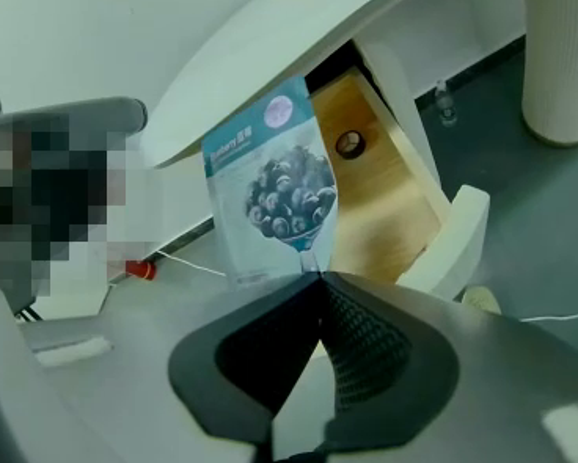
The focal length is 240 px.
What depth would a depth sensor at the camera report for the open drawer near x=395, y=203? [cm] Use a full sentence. The picture puts the open drawer near x=395, y=203 at a depth of 29.7 centimeters.
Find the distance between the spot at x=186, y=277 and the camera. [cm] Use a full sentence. From the lens, the spot at x=186, y=277 is about 143.8 centimeters away.
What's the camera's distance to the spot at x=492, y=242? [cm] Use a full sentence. The depth at the spot at x=492, y=242 is 60.4 centimeters.
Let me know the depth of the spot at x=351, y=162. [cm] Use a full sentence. Looking through the camera, the spot at x=351, y=162 is about 36.1 centimeters away.
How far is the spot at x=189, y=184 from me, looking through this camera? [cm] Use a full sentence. The spot at x=189, y=184 appears at a camera distance of 110.0 centimeters.
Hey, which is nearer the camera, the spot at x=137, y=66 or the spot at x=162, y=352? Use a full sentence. Comparing how far the spot at x=137, y=66 and the spot at x=162, y=352 are from the camera, the nearer is the spot at x=137, y=66.
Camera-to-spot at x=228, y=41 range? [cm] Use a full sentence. The distance from the camera to the spot at x=228, y=41 is 31.9 centimeters.
